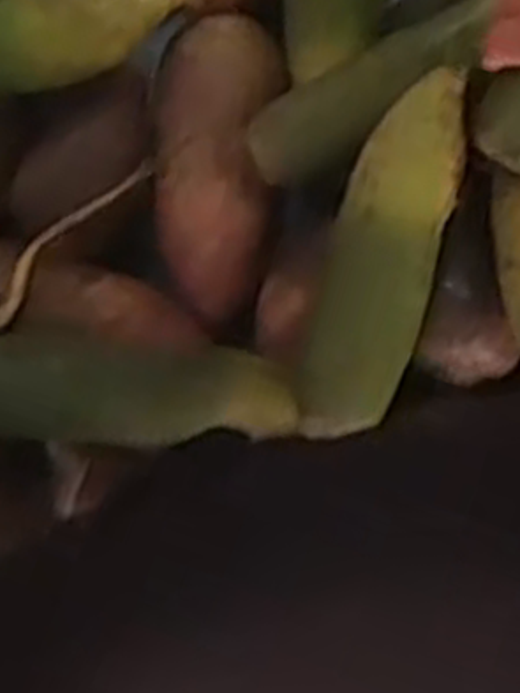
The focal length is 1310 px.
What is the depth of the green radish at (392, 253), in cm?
64.6
